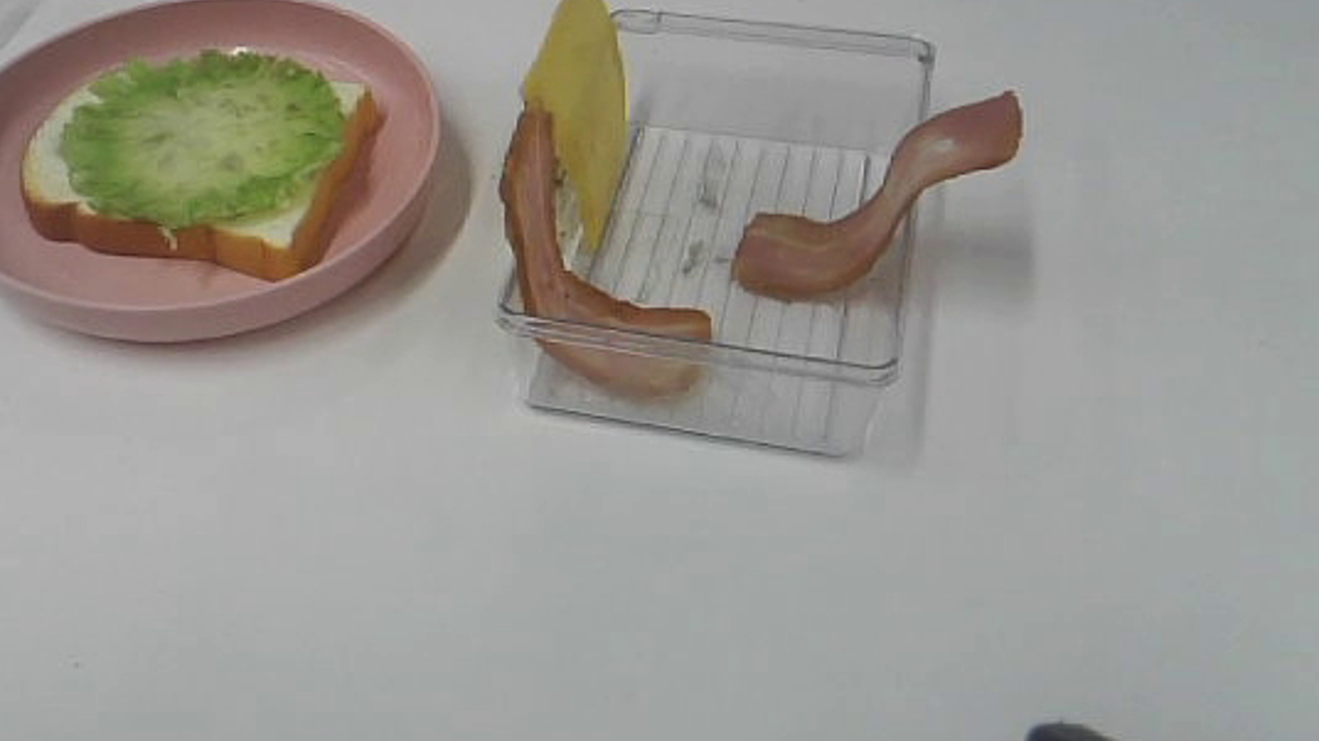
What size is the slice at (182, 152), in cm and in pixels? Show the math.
True span ≈ 12.8 cm
Edges: (38, 129), (349, 180)
Apparent span = √((349 − 38)² + (180 − 129)²) = 315 px
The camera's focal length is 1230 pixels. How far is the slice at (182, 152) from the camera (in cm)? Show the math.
Distance from the camera = focal length × true span / apparent span = 1230 × 12.8 / 315 = 50.0 cm
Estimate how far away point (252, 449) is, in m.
0.43
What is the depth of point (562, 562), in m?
0.40
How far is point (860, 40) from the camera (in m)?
0.49
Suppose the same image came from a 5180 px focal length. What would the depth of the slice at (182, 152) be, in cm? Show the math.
Distance from the camera = focal length × true span / apparent span = 5180 × 12.8 / 315 = 210.5 cm
